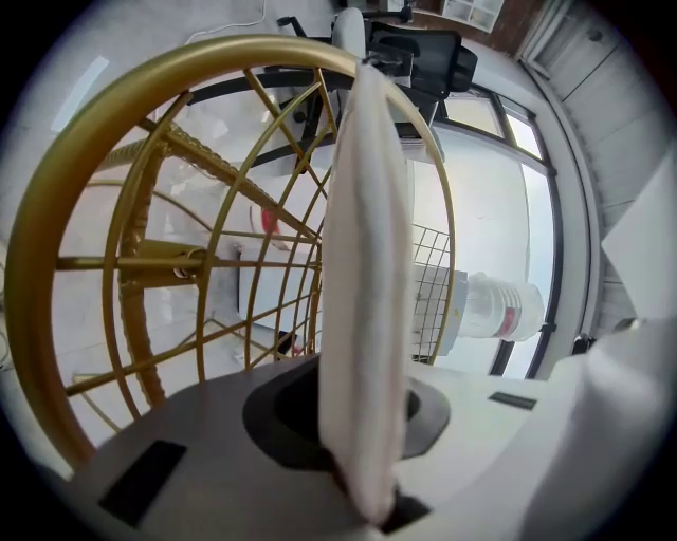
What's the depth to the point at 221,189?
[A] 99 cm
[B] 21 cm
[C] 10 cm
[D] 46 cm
D
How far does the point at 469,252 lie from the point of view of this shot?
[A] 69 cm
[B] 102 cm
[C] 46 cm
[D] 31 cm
B
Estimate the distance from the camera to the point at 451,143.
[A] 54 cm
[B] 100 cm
B
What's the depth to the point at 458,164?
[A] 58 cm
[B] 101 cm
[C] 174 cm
B
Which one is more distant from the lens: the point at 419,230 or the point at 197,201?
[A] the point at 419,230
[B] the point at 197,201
A
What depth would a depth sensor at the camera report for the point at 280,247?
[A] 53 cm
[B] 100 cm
A
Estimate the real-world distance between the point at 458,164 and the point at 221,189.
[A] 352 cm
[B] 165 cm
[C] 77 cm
B
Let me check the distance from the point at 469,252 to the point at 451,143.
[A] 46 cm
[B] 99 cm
B
